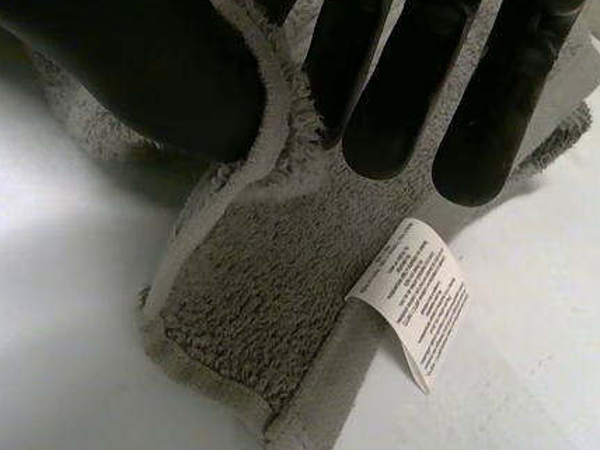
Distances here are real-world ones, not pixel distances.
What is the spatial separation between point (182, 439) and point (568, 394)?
14.5 cm

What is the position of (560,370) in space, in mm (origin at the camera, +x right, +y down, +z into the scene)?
(98, 55, 211)

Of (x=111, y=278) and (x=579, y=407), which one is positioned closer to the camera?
(x=111, y=278)

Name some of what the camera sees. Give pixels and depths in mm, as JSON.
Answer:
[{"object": "white label", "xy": [414, 297], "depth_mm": 190}]

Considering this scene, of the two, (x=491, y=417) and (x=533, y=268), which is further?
(x=533, y=268)

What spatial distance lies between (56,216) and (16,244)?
0.014 m

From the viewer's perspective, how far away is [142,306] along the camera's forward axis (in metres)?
0.149

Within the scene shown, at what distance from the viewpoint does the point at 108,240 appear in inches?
6.17

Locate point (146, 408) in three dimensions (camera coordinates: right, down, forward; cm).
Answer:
(-3.7, 4.4, 13.6)

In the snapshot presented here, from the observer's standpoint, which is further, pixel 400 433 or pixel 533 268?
pixel 533 268

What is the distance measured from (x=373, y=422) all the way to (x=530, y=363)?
0.258 ft

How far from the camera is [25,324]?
13.5 centimetres

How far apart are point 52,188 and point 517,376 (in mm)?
167

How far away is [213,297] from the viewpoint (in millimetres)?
158

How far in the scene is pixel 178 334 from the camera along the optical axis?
0.148m

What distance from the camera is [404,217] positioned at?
0.204m

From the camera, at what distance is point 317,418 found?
15.3cm

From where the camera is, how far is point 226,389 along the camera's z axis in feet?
0.481
